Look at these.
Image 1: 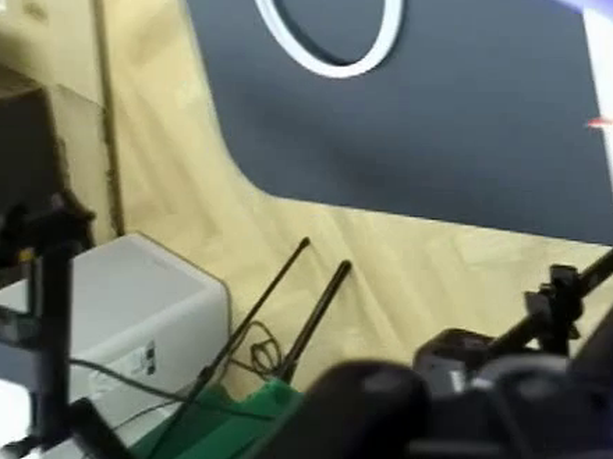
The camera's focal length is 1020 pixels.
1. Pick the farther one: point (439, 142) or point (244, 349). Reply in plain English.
Point (244, 349) sits farther back.
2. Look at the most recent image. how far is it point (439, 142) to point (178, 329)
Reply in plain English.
About 1.87 m, straight-line.
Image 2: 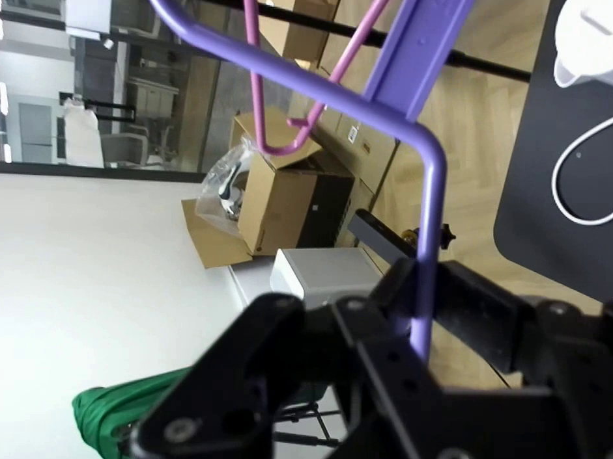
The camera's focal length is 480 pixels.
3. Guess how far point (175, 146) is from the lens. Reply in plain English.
Point (175, 146) sits about 4.36 m away.
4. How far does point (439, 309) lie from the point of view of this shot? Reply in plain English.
Close to 0.15 m.
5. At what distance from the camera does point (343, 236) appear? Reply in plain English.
Roughly 3.00 m from the viewpoint.
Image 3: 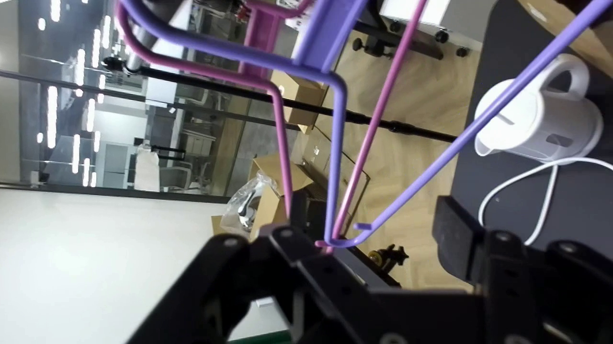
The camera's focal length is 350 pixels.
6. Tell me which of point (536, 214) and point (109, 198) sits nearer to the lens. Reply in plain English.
Point (536, 214), it seems.
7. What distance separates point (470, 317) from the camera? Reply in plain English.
I'd estimate 0.09 m.
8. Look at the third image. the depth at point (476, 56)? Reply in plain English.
About 1.78 m from the camera.
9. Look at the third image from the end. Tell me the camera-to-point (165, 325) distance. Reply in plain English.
That's 2.47 m.
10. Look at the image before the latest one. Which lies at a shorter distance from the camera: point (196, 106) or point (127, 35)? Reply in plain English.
Going with point (127, 35).
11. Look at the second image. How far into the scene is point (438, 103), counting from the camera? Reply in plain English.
The depth is 2.16 m.
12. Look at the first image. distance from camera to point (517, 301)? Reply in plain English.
Its depth is about 1.83 m.
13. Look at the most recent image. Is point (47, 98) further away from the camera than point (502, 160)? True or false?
true
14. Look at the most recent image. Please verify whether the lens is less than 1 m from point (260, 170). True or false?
false
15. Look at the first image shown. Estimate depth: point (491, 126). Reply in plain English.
Approximately 0.66 m.
